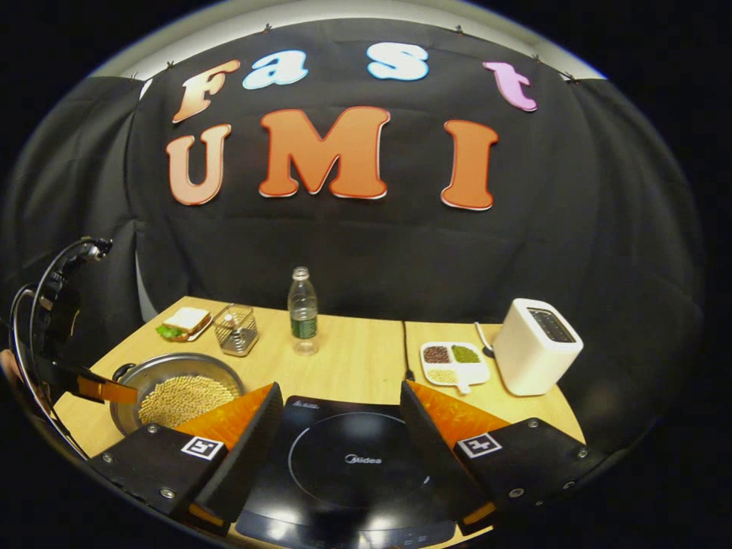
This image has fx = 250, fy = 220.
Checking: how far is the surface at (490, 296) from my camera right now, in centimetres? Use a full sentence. The distance between the lens and the surface at (490, 296) is 70.1 centimeters.
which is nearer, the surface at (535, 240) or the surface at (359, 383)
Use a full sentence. Of the two, the surface at (535, 240) and the surface at (359, 383), the one nearest the camera is the surface at (359, 383).
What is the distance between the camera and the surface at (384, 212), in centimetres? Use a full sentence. The z-distance from the camera to the surface at (384, 212) is 61.7 centimeters.
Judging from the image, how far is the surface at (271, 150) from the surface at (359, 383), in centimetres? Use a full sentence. The segment joining the surface at (271, 150) and the surface at (359, 383) has a length of 68.6 centimeters.
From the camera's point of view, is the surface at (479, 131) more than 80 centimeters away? no
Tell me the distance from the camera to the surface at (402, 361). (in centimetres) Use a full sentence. The distance from the camera to the surface at (402, 361) is 52.3 centimeters.
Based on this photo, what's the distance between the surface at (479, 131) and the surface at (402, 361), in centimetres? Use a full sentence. The vector from the surface at (479, 131) to the surface at (402, 361) has a length of 70.4 centimeters.
